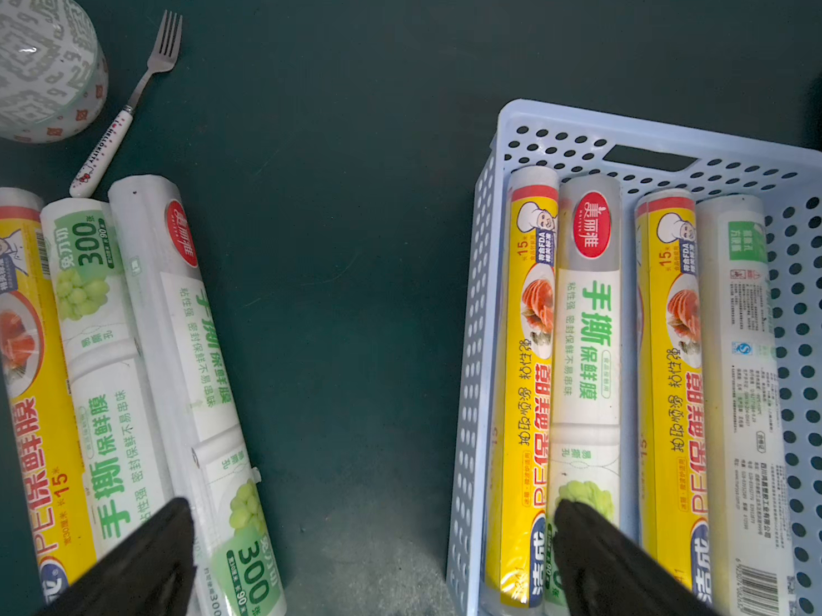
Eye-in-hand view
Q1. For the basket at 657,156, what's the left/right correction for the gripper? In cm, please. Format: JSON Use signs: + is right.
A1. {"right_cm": 21}

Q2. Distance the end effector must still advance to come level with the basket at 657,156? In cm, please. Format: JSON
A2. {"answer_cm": 25}

